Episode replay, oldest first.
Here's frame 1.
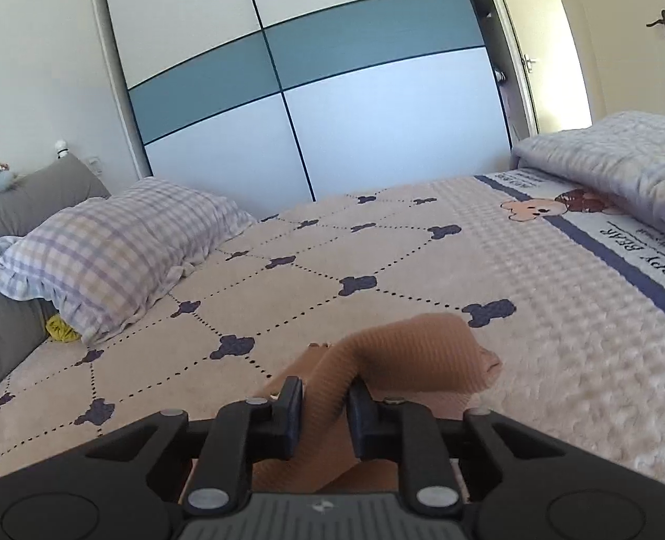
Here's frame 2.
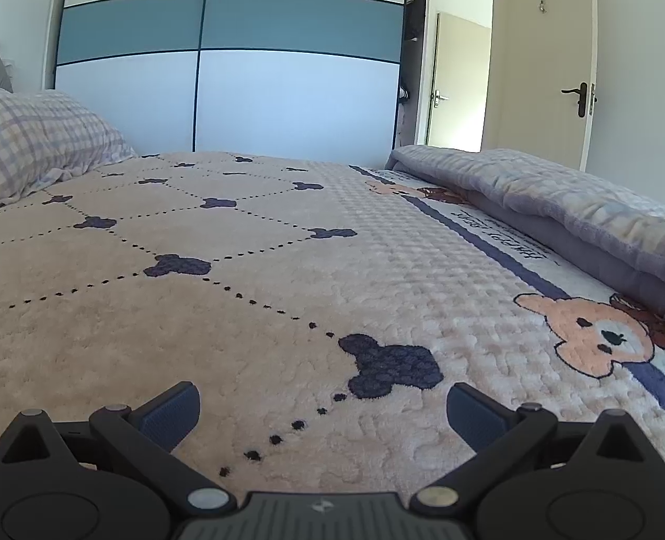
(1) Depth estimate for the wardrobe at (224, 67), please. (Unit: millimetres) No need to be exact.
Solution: ~1415 millimeters
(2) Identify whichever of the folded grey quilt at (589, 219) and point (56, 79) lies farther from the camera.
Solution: point (56, 79)
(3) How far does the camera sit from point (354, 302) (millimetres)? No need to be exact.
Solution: ~282 millimeters
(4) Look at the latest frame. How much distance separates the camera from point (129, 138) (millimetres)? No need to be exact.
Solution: ~1458 millimeters
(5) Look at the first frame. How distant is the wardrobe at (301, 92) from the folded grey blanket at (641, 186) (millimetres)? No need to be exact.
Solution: ~1317 millimeters
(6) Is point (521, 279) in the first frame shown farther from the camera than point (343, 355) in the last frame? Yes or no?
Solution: yes
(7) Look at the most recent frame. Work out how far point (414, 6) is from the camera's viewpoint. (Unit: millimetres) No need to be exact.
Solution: ~1421 millimeters
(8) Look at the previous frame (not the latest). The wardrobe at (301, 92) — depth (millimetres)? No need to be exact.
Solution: ~1453 millimeters
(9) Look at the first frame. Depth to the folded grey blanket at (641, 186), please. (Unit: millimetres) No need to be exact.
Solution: ~417 millimeters
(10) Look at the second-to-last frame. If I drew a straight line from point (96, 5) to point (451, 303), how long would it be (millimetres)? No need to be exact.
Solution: ~2069 millimeters
